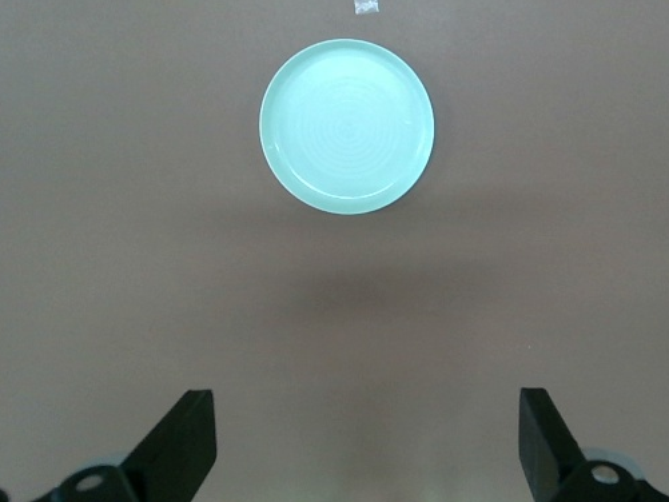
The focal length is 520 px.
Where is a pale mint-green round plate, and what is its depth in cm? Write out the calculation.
Pixel: (347, 123)
Endpoints: (346, 39), (346, 214)
Span in pixels = 214 − 39 = 175 px
Real span ≈ 18.8 cm
Distance from the camera = focal length × real span / span in pixels = 520 × 18.8 / 175 = 55.9 cm
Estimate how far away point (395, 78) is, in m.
0.553
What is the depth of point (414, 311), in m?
0.619
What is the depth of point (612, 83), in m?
0.559
